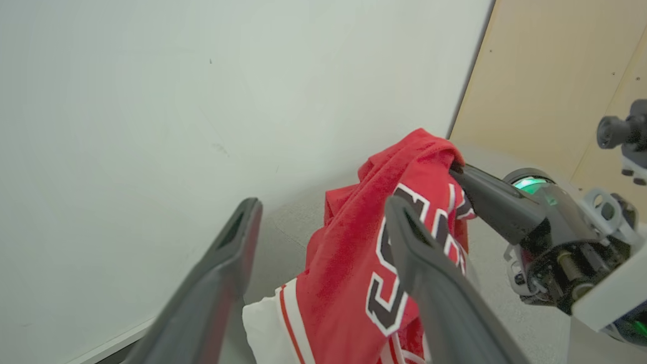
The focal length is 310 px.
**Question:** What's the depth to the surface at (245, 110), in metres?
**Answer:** approximately 0.624 m

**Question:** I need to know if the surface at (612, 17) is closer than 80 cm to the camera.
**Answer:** no

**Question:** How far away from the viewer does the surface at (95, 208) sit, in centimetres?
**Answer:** approximately 47.2 cm

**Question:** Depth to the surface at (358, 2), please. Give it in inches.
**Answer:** approximately 29.4 in

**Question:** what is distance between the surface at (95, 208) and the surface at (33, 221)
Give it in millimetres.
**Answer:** approximately 81 mm

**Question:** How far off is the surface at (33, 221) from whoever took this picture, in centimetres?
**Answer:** approximately 41.2 cm

